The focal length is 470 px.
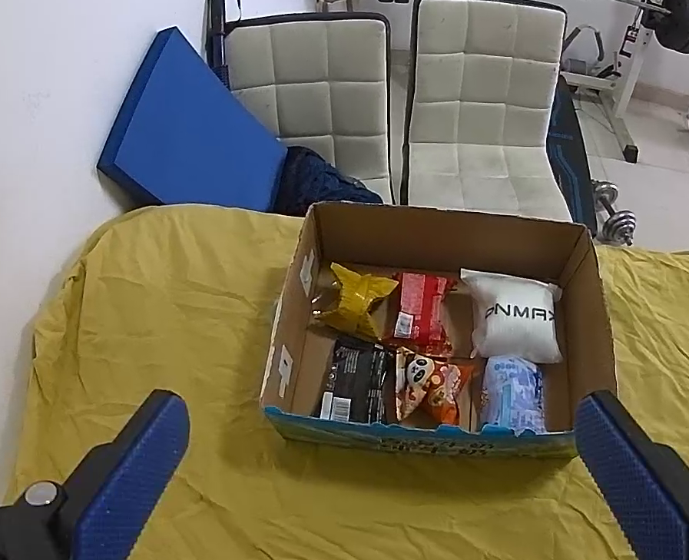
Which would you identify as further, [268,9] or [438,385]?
[268,9]

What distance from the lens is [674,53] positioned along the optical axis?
6.041ft

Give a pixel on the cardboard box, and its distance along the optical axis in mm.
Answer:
(595, 317), 462 mm

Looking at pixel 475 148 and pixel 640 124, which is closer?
pixel 475 148

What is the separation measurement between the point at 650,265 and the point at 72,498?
74.1 centimetres

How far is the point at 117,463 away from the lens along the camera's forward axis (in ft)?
0.27

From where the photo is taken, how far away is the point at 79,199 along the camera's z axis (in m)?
0.60

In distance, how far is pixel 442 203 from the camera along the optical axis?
3.645ft

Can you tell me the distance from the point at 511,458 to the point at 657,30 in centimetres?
203.2

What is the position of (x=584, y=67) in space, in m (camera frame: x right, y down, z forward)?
(1.204, -1.069, 1.984)

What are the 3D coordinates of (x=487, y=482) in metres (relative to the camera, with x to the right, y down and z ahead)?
(0.150, 0.220, 0.460)

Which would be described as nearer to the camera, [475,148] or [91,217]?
[91,217]

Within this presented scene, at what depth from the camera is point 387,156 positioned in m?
1.13

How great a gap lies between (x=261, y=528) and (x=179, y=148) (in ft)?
2.00

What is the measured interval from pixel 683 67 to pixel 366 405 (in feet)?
8.61

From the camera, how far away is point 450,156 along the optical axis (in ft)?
3.99

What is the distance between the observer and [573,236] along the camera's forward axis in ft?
1.70

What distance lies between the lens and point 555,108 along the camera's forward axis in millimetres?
1718
